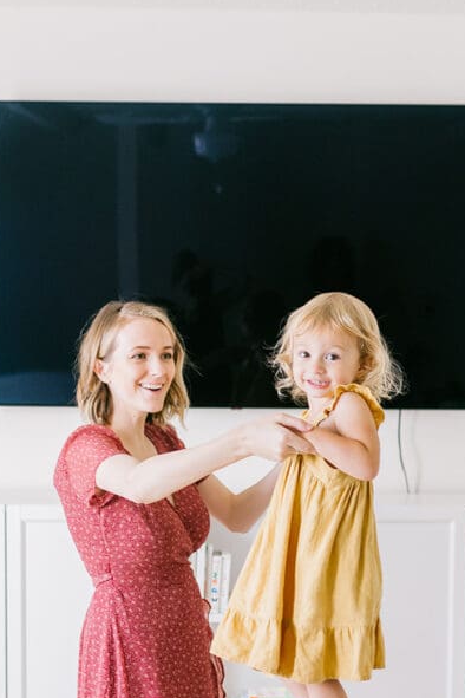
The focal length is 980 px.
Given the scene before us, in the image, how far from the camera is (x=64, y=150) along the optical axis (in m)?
2.96

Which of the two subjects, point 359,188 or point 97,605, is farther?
point 359,188

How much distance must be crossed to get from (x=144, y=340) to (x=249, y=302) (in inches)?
42.0

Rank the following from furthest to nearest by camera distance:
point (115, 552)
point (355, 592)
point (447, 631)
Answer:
point (447, 631) > point (115, 552) > point (355, 592)

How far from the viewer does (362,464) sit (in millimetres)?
1534

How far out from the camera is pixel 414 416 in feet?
10.2

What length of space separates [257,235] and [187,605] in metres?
1.29

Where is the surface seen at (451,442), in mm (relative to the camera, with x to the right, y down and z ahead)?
(694, 296, 3126)

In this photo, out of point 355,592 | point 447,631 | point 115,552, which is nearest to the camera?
point 355,592

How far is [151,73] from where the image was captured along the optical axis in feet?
10.1

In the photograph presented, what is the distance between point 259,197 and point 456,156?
0.61 metres

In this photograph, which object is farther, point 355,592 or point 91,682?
point 91,682

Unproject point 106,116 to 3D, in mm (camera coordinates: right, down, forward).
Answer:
(-377, -695, 2956)

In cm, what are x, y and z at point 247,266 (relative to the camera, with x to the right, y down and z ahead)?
(4, -25, 298)

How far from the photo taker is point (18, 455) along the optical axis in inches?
122

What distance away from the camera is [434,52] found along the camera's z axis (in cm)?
311

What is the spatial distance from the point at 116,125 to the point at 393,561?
59.7 inches

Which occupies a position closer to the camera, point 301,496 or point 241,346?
point 301,496

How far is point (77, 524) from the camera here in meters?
2.00

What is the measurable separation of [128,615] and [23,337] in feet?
4.05

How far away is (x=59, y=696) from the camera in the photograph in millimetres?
2791

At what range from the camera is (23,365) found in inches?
118

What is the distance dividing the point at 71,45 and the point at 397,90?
1.02 m
